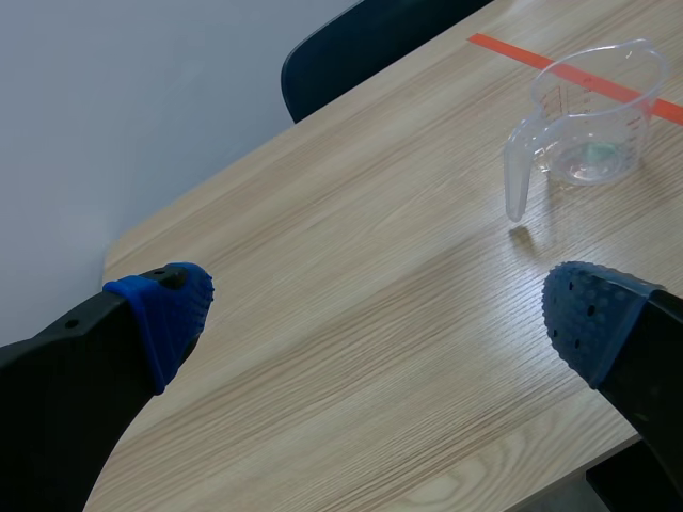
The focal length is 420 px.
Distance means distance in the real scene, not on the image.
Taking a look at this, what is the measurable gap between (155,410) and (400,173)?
1.195 feet

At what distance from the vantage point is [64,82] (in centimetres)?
60.6

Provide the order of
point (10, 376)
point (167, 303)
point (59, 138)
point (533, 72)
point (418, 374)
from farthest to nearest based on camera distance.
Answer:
point (59, 138)
point (533, 72)
point (418, 374)
point (167, 303)
point (10, 376)

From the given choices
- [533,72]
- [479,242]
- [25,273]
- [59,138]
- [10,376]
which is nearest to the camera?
[10,376]

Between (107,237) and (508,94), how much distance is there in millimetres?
622

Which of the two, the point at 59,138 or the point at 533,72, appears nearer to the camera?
the point at 533,72

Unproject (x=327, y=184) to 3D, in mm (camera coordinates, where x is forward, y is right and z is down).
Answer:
(534, -22, -102)

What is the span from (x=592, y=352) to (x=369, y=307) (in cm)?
30.0

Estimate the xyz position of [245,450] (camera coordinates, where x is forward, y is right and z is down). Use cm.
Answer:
(34.6, -8.2, 15.5)

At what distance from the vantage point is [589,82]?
36.0cm

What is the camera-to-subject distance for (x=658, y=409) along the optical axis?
7.4 centimetres

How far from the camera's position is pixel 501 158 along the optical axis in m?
0.44

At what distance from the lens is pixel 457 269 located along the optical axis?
1.221ft

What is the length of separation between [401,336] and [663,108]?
325mm

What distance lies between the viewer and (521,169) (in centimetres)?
33.7

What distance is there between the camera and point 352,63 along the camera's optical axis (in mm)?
680

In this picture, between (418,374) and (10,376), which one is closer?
(10,376)

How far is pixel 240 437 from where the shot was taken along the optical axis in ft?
1.17

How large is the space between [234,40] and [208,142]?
187 mm

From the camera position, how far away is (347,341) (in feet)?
1.22

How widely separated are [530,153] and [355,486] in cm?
28.3

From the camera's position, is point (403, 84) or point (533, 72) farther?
point (403, 84)

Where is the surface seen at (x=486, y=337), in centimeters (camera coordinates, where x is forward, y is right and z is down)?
(32.3, 10.9, 5.7)
